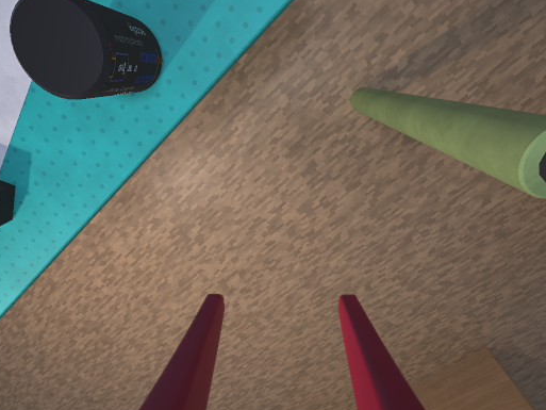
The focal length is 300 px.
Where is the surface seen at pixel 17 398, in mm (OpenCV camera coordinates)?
(-1663, 1262, 1954)

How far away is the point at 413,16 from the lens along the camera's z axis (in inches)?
40.88

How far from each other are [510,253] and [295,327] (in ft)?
3.679

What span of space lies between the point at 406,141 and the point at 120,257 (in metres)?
1.430

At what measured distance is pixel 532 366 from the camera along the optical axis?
1.709m

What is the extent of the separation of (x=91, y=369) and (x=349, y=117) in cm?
205.1

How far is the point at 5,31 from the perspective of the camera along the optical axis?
309 millimetres

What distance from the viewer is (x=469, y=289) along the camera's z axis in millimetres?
1503

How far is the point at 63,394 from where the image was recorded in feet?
6.312

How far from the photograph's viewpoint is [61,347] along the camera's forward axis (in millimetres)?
1753

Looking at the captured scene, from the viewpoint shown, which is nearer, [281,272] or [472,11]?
[472,11]

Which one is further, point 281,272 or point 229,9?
point 281,272

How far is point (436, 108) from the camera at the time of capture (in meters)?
0.539

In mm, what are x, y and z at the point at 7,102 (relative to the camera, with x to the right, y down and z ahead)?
(-303, -117, 338)

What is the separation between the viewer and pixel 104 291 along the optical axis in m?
1.574

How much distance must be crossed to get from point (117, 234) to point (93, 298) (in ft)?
1.470
